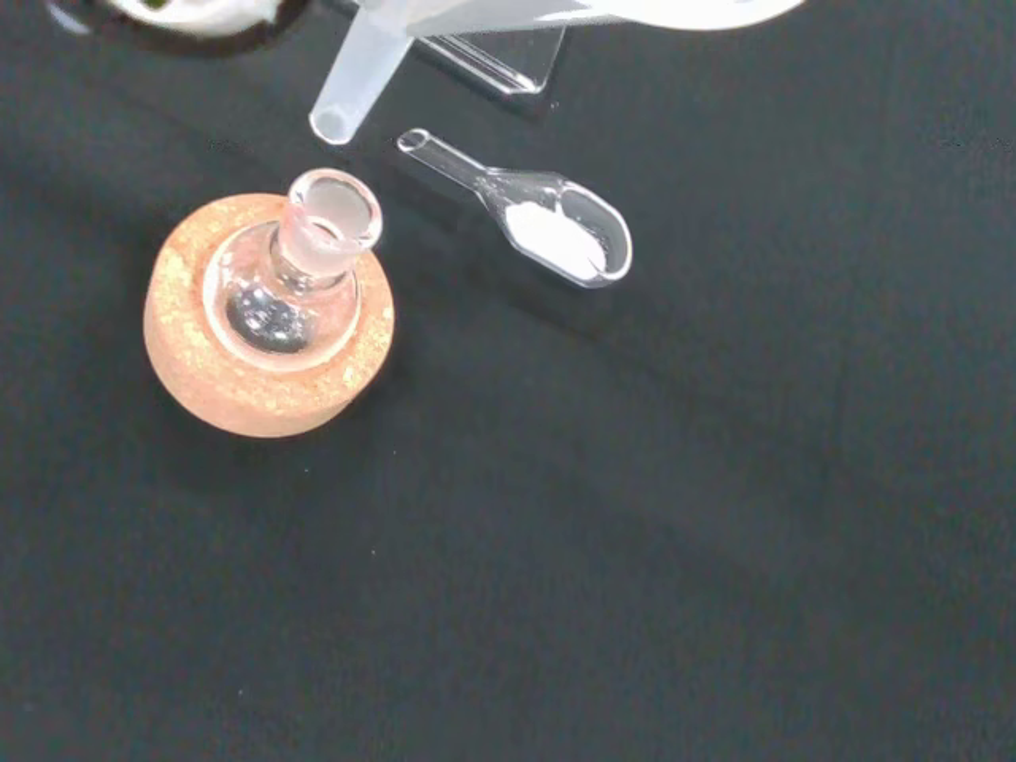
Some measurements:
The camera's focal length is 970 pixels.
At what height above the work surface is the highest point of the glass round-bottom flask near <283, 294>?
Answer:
It reaches 8.9 cm.
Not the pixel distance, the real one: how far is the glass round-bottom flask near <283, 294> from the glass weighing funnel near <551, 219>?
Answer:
The distance is about 14.4 cm.
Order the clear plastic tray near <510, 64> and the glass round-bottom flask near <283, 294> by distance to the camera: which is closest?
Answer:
The glass round-bottom flask sits closer.
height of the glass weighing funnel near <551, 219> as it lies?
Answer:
It's 2.3 cm tall.
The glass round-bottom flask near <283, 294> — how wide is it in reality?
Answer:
Roughly 4.5 cm.
